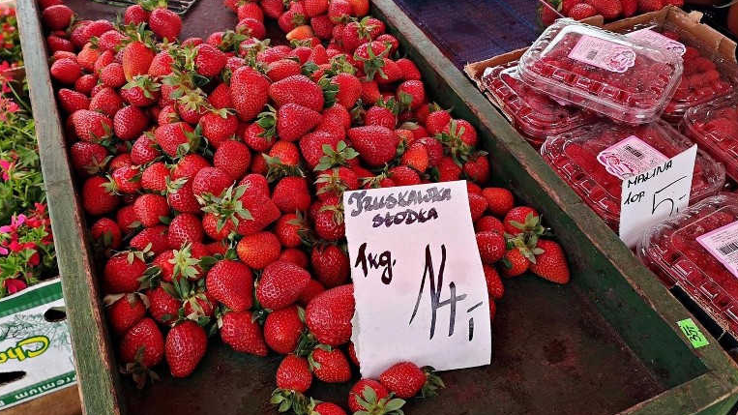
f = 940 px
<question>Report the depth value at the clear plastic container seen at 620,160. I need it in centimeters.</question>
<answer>95.4 cm or so.</answer>
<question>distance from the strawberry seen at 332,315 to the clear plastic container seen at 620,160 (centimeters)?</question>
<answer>I get 35.3 cm.</answer>
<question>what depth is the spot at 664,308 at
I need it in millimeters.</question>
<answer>Maybe 787 mm.</answer>
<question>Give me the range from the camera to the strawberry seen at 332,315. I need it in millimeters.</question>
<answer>It's roughly 800 mm from the lens.</answer>
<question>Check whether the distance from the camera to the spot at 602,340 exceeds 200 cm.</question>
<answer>no</answer>
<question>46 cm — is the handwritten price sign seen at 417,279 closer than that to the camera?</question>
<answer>no</answer>
